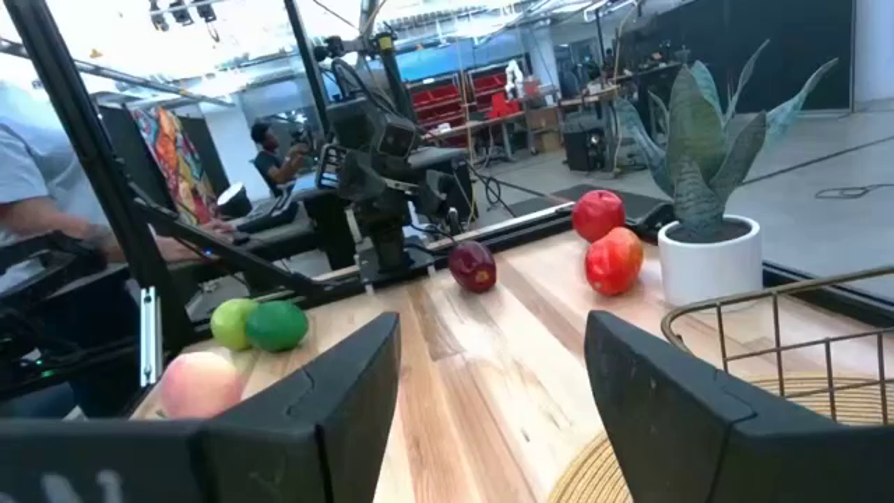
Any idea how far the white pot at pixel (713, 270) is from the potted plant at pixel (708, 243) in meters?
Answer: 0.027 m
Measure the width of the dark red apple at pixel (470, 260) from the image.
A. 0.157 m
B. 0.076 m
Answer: B. 0.076 m
